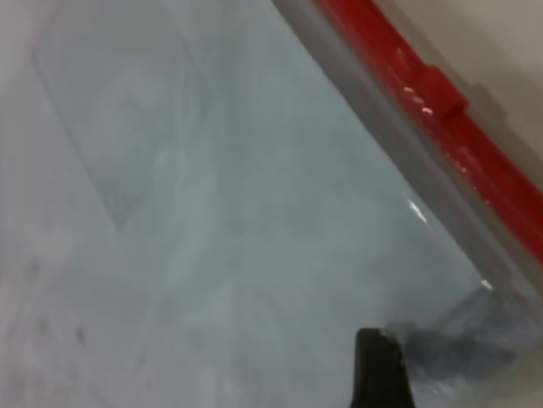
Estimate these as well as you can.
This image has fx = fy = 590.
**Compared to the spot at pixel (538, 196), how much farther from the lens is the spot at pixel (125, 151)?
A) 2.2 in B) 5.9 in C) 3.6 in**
C)

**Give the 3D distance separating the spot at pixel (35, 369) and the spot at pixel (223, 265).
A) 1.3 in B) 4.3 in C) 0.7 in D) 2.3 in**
B)

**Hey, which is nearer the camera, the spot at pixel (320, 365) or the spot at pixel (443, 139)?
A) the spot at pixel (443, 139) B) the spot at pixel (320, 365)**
A)

